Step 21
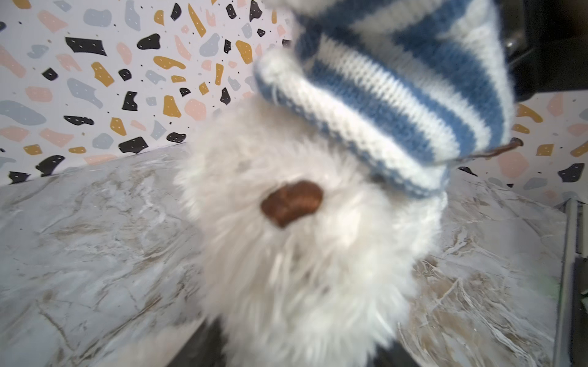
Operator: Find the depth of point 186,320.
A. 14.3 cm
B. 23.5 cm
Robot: B. 23.5 cm
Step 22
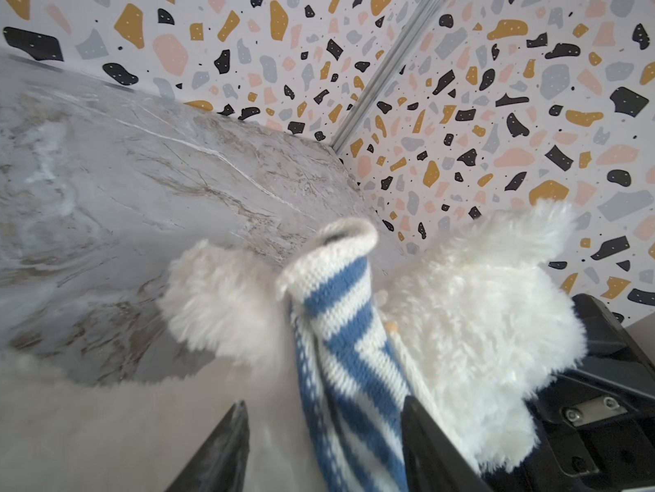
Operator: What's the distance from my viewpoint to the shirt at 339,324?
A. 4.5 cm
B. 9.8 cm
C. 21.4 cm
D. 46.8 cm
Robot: B. 9.8 cm
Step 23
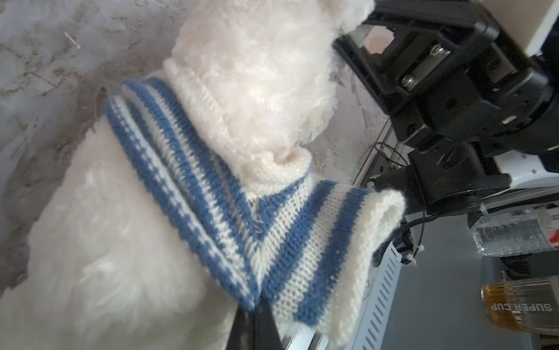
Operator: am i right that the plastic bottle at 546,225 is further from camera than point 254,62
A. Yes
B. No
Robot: A. Yes
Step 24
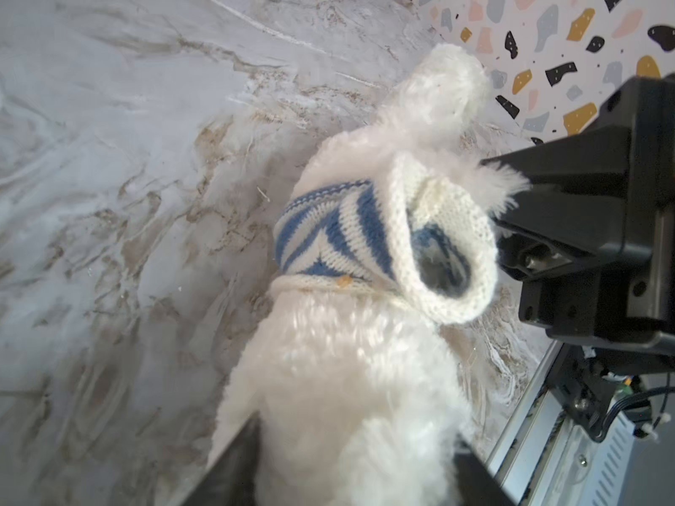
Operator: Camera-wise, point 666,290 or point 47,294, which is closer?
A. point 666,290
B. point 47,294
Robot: A. point 666,290
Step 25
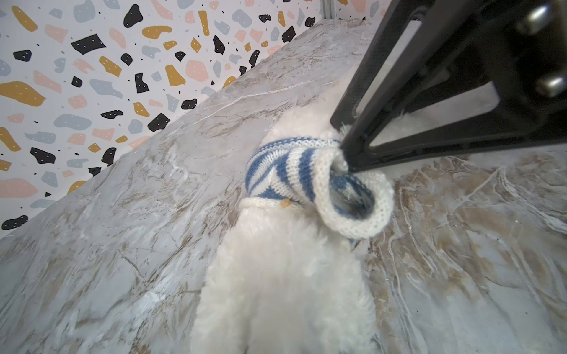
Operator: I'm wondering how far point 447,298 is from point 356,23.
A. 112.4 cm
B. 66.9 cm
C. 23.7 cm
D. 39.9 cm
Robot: B. 66.9 cm
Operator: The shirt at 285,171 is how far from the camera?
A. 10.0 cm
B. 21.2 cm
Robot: A. 10.0 cm
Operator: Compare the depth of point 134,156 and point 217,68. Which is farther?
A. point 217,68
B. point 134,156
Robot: A. point 217,68
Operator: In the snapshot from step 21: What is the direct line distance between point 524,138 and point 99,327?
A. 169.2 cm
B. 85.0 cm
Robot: B. 85.0 cm
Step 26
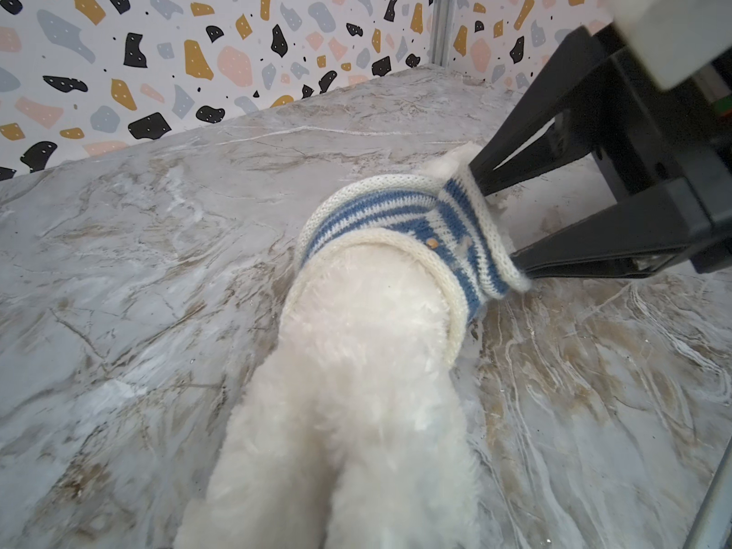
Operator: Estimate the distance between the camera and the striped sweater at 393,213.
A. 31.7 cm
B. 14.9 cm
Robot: B. 14.9 cm
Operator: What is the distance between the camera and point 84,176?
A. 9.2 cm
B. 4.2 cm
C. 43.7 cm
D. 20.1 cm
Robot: C. 43.7 cm
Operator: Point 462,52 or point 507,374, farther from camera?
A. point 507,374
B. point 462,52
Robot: B. point 462,52
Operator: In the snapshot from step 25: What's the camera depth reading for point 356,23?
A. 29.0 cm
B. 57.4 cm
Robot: B. 57.4 cm
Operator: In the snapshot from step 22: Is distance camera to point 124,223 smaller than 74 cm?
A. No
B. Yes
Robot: B. Yes
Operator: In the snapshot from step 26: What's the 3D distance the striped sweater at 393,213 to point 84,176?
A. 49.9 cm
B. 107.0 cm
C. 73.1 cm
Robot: A. 49.9 cm
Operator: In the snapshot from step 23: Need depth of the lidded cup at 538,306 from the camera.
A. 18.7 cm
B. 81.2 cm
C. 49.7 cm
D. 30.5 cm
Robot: C. 49.7 cm
